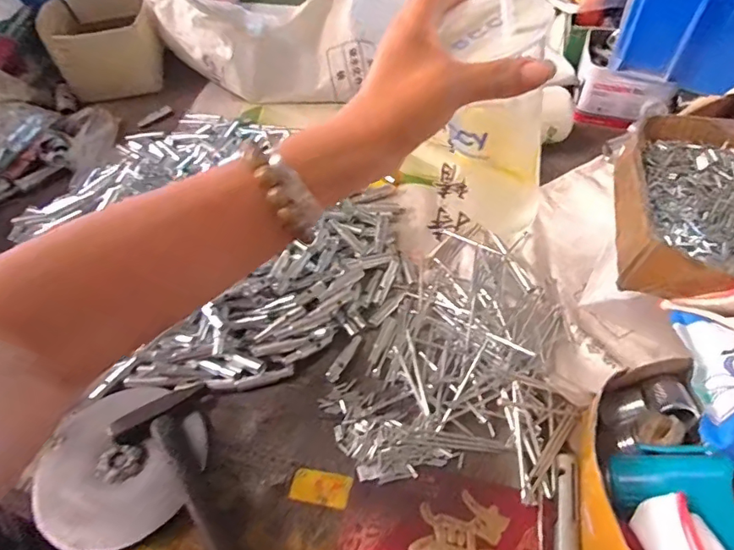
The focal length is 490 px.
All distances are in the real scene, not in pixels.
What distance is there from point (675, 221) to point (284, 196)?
1.017 ft

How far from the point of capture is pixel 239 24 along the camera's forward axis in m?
0.655

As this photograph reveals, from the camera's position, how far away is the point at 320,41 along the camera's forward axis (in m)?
0.700

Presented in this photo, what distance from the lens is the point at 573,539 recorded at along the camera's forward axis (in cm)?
33.9

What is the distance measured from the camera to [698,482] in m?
0.285

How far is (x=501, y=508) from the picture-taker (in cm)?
36.9

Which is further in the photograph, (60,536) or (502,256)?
(502,256)

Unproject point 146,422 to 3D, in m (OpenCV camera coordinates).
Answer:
(-0.180, 0.121, 0.409)

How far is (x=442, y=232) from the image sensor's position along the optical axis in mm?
557

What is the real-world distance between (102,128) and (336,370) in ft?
1.644

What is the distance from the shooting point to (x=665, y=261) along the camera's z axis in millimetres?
349

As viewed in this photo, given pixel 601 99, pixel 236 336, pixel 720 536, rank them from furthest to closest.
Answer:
pixel 601 99, pixel 236 336, pixel 720 536

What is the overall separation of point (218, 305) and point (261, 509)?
17.4cm

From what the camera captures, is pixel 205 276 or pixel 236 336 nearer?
pixel 205 276

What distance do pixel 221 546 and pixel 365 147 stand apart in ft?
0.979

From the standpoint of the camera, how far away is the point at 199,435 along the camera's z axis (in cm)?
41.1

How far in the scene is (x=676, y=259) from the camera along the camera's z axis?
0.344 metres

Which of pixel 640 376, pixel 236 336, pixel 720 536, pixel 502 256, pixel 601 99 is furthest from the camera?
pixel 601 99

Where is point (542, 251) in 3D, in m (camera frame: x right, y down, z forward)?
(0.190, -0.025, 0.530)

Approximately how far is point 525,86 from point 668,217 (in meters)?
0.184

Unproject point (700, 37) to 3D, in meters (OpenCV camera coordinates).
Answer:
(0.348, -0.247, 0.507)

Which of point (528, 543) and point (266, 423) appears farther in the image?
point (266, 423)

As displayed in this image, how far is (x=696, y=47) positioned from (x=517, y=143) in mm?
296
